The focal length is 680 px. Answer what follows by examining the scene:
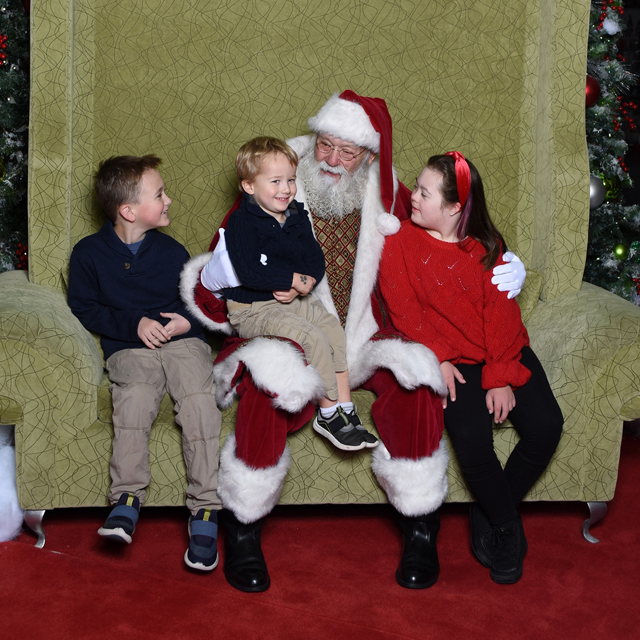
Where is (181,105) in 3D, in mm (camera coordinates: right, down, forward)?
(-525, -813, 2590)

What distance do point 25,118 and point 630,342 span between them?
263cm

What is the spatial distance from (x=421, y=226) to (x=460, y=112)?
703 millimetres

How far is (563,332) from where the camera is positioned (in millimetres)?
2295

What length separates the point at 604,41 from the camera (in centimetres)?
337

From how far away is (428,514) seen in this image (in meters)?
2.02

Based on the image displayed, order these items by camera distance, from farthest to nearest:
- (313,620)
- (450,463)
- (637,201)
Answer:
1. (637,201)
2. (450,463)
3. (313,620)

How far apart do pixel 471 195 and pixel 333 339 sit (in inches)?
25.2

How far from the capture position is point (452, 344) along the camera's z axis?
216cm

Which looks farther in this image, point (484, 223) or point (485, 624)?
point (484, 223)

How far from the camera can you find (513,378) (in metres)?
2.07

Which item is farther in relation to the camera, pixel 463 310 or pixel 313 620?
pixel 463 310

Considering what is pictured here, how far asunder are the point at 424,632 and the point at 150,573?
0.80 meters

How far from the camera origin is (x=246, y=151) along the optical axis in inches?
82.4

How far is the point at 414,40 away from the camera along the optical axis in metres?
2.66

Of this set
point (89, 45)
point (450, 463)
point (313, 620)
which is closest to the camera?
point (313, 620)

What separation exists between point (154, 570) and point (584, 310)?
1.62 metres

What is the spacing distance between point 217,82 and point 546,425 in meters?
1.72

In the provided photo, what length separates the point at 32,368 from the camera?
196cm

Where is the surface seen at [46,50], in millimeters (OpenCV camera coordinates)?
(-955, -943, 2385)

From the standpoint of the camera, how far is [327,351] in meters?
2.05

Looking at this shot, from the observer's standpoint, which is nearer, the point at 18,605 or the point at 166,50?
the point at 18,605

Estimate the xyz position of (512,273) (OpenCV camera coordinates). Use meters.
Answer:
(0.61, -0.15, 2.17)
